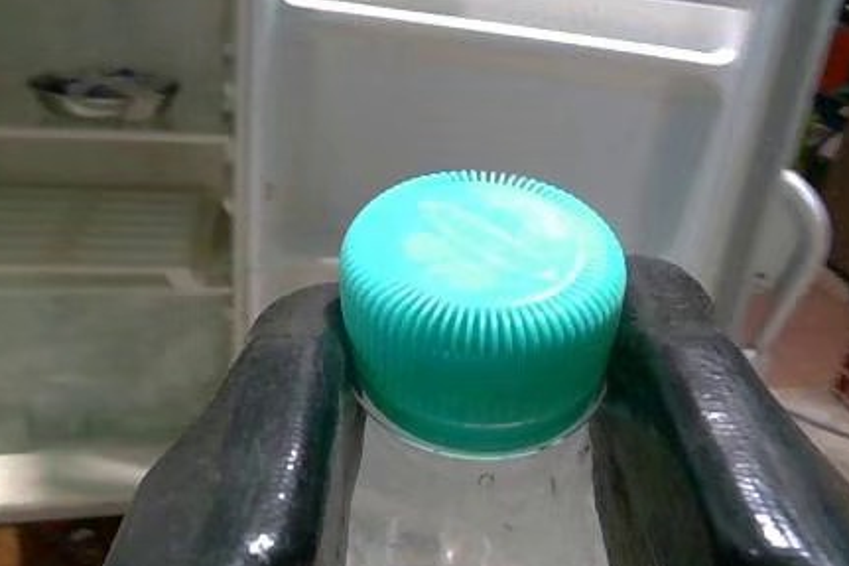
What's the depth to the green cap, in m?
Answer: 0.077 metres
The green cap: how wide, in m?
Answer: 0.028 metres
